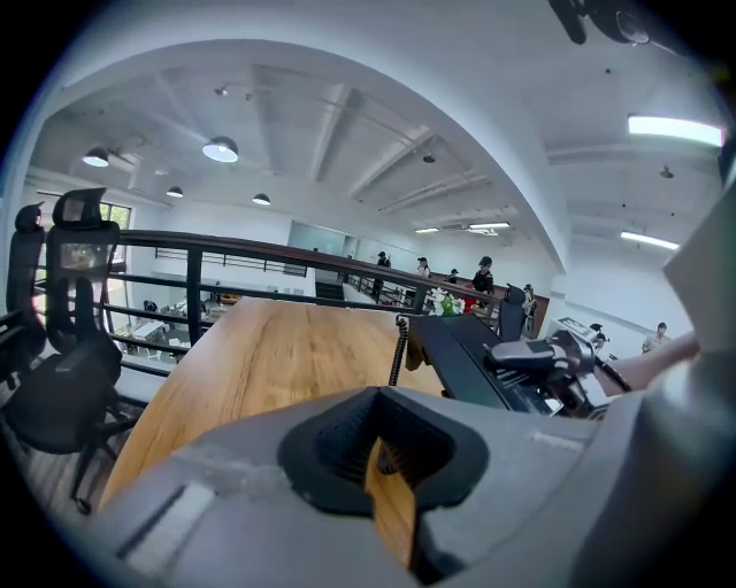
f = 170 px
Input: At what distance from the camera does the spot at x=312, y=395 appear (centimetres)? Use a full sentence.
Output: The estimated depth of the spot at x=312, y=395 from the camera is 31.2 cm.
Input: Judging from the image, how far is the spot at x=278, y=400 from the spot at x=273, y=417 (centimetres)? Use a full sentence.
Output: Taking depth into account, the spot at x=278, y=400 and the spot at x=273, y=417 are 28.6 cm apart.
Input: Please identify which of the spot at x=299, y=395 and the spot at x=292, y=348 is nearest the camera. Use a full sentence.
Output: Out of the spot at x=299, y=395 and the spot at x=292, y=348, closest to the camera is the spot at x=299, y=395.
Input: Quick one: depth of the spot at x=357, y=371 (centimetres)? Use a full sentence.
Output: The z-distance from the camera to the spot at x=357, y=371 is 42.6 cm.
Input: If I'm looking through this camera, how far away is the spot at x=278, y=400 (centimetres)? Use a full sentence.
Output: From the lens, the spot at x=278, y=400 is about 27.4 cm away.
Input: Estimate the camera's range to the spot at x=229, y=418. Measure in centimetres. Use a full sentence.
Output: In this image, the depth of the spot at x=229, y=418 is roughly 19.5 cm.
